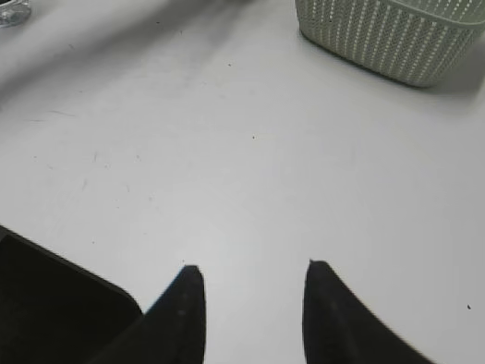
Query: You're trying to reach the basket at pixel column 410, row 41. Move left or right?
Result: Right
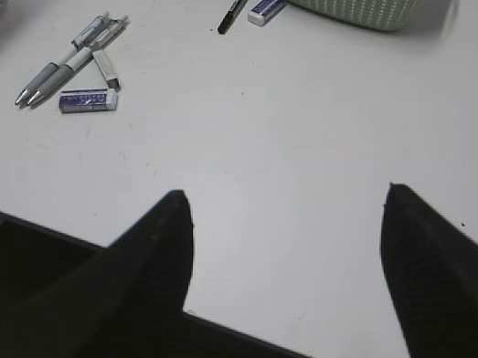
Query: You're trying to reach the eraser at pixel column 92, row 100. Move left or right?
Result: Left
